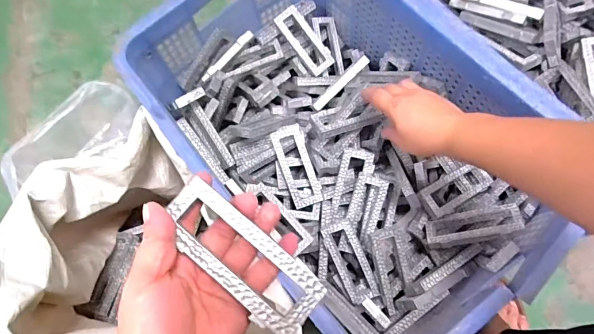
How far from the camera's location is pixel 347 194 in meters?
0.55

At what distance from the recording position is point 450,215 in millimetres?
510

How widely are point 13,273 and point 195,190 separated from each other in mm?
195

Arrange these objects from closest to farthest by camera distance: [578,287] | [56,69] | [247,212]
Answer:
[247,212]
[578,287]
[56,69]

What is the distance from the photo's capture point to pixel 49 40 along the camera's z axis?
0.86 metres

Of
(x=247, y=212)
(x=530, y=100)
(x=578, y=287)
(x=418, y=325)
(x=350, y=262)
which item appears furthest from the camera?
(x=578, y=287)

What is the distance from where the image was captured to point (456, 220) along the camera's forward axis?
50.7cm

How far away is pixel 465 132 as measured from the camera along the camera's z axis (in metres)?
0.38

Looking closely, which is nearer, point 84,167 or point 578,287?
point 84,167

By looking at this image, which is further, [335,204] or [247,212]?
[335,204]

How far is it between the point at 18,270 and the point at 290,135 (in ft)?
1.10

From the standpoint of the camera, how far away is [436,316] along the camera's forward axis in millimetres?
490

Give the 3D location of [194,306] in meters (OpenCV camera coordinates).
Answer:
(-0.062, 0.085, 0.239)

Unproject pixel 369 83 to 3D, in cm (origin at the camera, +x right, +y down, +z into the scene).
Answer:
(11.3, -13.0, 60.6)

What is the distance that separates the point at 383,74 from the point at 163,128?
1.077 feet

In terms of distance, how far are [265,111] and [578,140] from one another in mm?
448

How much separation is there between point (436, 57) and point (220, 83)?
1.016ft

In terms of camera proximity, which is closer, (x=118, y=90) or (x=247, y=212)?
(x=247, y=212)

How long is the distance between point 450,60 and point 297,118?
0.810ft

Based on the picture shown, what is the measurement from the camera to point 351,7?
599 mm

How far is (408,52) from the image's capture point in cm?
55.0

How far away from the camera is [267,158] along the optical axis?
556mm

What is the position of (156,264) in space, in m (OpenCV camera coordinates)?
(-0.080, 0.055, 0.222)
